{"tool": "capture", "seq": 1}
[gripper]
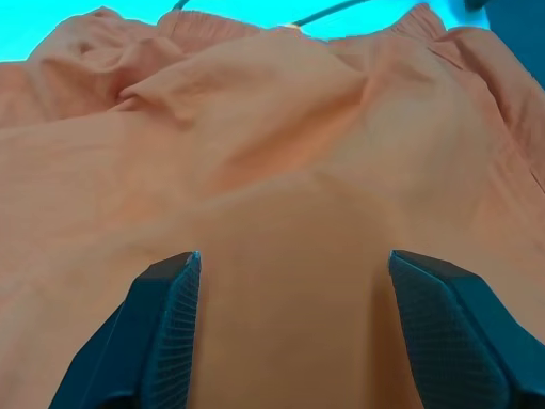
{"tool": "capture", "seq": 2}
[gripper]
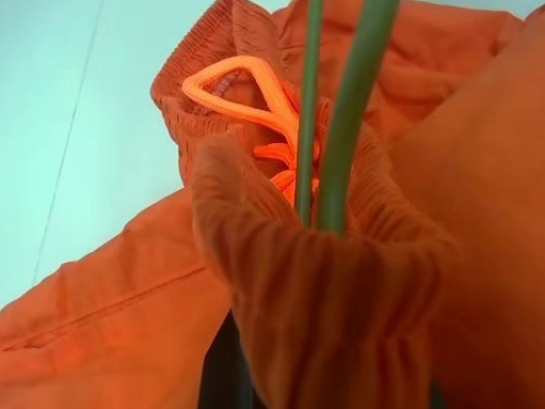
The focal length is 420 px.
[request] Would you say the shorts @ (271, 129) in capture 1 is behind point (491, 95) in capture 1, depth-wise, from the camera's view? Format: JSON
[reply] {"answer": false}
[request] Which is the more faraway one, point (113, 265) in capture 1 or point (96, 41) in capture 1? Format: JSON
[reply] {"answer": "point (96, 41) in capture 1"}
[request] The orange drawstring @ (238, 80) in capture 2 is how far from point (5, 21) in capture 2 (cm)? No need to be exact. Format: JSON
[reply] {"answer_cm": 45}
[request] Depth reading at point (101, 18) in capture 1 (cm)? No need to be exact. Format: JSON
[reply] {"answer_cm": 27}
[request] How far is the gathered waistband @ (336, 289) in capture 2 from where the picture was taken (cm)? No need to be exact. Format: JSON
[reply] {"answer_cm": 7}
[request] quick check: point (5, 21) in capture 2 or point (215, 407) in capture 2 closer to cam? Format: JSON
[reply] {"answer": "point (215, 407) in capture 2"}
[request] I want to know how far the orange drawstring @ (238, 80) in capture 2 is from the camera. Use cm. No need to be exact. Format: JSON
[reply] {"answer_cm": 14}
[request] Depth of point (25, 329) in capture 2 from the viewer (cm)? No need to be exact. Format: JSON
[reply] {"answer_cm": 13}
